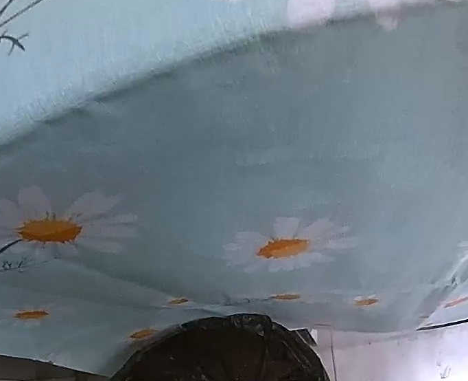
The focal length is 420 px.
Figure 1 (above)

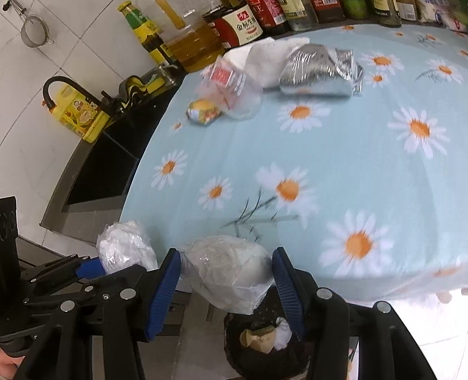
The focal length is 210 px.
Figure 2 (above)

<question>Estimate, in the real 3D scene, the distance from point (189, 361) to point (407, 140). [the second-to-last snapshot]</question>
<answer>37.3 cm</answer>
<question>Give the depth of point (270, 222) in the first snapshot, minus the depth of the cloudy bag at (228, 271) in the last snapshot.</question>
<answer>5.8 cm</answer>
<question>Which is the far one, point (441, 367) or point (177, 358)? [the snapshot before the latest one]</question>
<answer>point (441, 367)</answer>
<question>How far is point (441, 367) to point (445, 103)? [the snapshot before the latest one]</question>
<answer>87.2 cm</answer>
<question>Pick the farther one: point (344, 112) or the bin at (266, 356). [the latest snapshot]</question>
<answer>the bin at (266, 356)</answer>
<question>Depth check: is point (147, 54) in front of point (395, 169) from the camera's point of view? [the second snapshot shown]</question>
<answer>nope</answer>
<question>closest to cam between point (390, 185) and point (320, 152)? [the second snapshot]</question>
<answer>point (390, 185)</answer>
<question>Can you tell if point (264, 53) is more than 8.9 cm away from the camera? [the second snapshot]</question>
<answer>yep</answer>
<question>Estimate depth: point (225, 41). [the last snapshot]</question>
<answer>37.7 cm</answer>
